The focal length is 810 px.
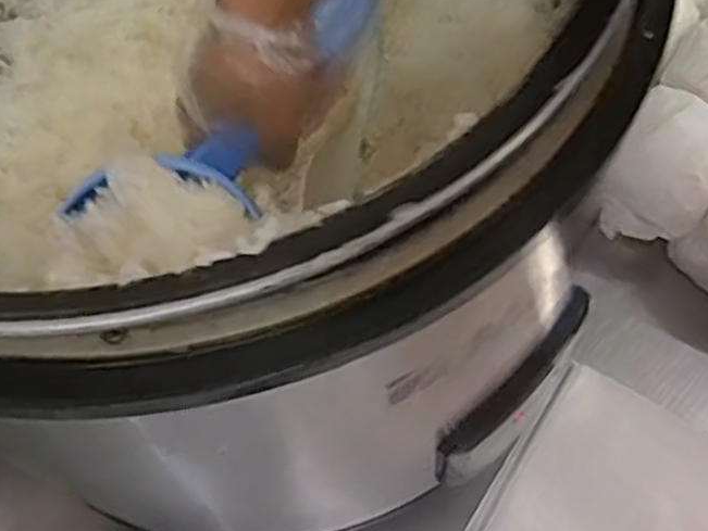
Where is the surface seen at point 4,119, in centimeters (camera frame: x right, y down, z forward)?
(-19.7, -8.3, 48.3)

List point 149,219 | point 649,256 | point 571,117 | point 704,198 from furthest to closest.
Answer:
point 649,256 → point 704,198 → point 149,219 → point 571,117

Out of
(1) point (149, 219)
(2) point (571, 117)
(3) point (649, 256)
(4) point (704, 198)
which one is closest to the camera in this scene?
(2) point (571, 117)

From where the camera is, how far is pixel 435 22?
15.99 inches

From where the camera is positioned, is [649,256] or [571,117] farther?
[649,256]

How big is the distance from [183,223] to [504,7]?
0.585ft

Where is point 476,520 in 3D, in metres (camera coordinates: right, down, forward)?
(0.074, 0.153, 0.479)

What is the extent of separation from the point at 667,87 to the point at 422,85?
0.664 ft

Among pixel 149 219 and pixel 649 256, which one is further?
pixel 649 256

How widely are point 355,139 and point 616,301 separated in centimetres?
22.6

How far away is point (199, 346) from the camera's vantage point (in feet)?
0.75

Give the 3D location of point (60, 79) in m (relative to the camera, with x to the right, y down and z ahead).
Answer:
(-0.170, -0.109, 0.492)

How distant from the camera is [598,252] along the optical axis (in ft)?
1.84

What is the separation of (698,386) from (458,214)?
35.8cm

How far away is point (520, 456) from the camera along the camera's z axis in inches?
19.04

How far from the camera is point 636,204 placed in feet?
1.67

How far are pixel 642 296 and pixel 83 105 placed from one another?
14.88 inches

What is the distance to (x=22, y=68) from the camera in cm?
48.2

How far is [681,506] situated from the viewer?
18.34 inches

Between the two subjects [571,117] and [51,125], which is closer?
[571,117]

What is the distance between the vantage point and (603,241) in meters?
0.56

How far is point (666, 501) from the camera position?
0.47 metres

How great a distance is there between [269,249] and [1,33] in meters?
0.33
